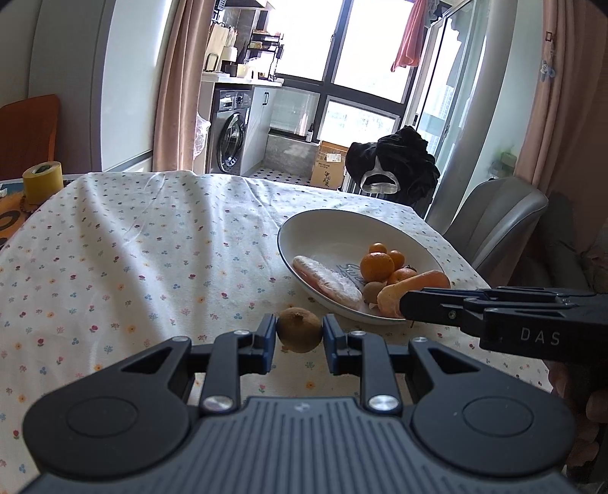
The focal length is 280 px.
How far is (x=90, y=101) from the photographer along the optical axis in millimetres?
604

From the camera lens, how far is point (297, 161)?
270.4 cm

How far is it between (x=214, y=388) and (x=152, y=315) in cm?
16.7

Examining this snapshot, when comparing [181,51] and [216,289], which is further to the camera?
[181,51]

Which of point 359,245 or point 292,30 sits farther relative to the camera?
point 292,30

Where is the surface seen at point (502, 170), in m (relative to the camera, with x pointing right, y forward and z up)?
(0.948, 1.041, 0.389)

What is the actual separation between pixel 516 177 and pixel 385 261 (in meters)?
1.096

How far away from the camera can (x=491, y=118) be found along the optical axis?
0.933 meters

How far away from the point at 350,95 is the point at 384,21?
85.0 centimetres

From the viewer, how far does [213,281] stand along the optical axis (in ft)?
0.850

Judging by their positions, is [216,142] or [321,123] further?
[321,123]

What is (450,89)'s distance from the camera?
1.555 m

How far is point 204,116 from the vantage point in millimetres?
1357

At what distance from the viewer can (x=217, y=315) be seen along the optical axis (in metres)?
0.230

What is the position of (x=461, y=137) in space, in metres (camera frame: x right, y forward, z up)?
(0.726, 1.046, 0.521)

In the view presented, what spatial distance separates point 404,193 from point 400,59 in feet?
4.136

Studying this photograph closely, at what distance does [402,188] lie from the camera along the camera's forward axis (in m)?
1.142

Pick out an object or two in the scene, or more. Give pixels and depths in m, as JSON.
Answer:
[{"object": "brown kiwi", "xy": [299, 330], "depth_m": 0.129}, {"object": "desk", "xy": [133, 247], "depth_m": 0.266}, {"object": "white bowl", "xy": [323, 228], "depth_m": 0.355}]
